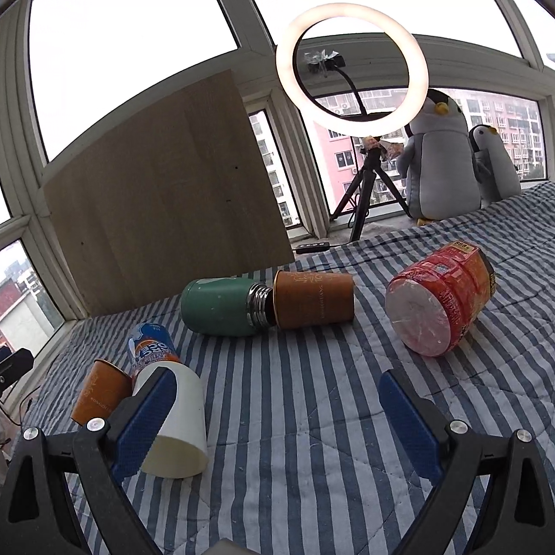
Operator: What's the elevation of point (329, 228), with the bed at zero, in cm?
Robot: 0.0
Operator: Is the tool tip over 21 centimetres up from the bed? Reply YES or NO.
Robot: NO
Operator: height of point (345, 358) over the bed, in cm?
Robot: 0.0
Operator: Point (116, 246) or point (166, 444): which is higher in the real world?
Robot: point (116, 246)
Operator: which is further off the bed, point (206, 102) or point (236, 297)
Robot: point (206, 102)
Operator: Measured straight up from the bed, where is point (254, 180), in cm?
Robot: 15.7
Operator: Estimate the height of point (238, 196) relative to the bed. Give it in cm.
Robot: 13.8
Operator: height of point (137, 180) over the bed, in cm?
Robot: 25.1
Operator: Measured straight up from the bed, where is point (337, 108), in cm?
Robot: 25.4
